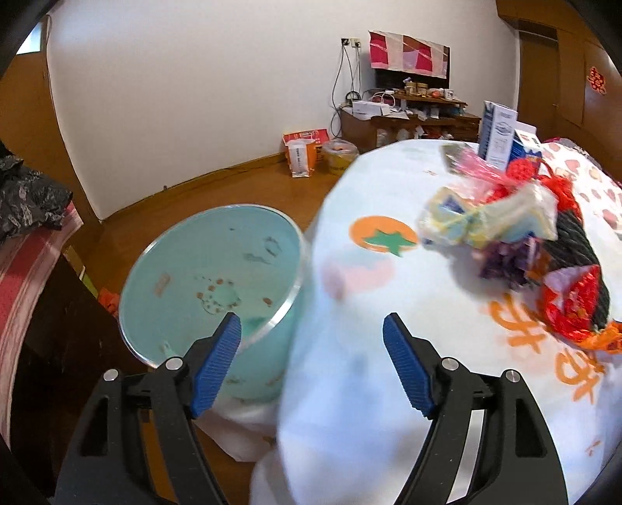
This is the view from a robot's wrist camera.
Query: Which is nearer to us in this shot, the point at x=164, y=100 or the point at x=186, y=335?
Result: The point at x=186, y=335.
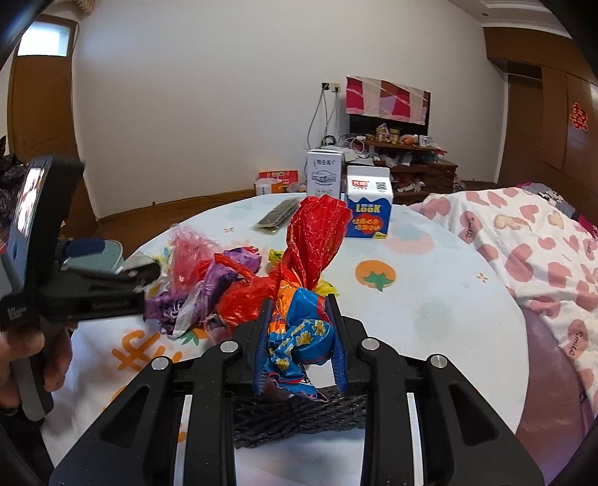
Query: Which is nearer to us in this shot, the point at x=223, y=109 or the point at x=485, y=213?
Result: The point at x=485, y=213.
